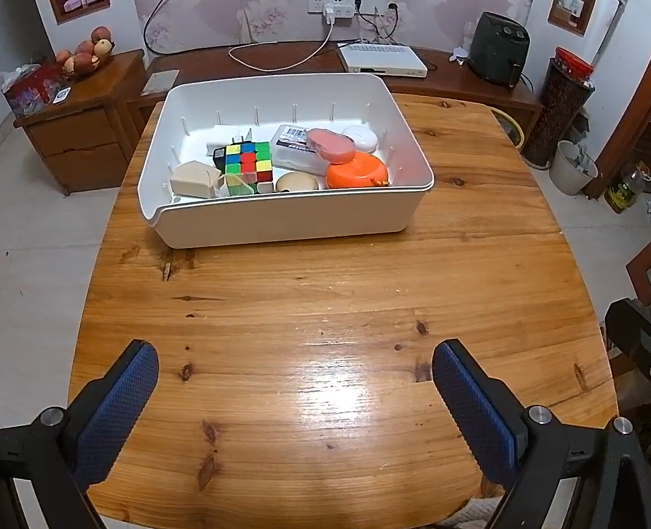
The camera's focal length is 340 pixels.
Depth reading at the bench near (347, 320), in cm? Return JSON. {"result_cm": 34.1}
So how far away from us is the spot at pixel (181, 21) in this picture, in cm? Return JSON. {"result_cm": 107.4}
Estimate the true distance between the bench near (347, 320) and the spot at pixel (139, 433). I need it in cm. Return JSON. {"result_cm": 23.5}
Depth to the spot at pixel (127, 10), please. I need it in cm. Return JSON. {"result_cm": 89.9}
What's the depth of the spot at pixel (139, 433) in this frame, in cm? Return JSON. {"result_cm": 26.0}
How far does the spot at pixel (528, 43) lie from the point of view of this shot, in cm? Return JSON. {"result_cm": 101.7}
